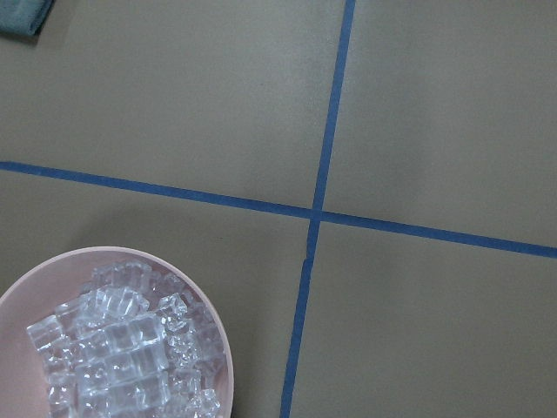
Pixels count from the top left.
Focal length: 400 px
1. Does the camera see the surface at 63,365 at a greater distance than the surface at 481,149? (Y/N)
N.
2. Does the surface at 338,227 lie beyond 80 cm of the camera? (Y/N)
N.
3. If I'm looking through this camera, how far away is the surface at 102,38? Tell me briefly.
Somewhere near 43.7 cm.
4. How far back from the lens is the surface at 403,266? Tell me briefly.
That's 39.3 cm.
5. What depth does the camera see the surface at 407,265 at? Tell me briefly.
Close to 39.3 cm.
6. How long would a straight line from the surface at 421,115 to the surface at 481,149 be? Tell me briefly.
My estimate is 6.8 cm.
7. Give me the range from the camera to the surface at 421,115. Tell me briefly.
Estimated at 41.1 cm.
